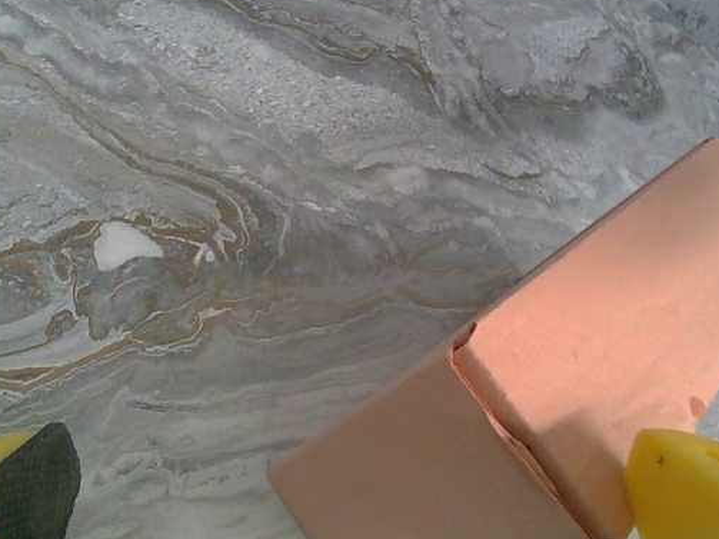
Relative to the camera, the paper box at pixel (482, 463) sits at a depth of 102 mm.
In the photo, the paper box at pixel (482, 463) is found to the right of the gripper.
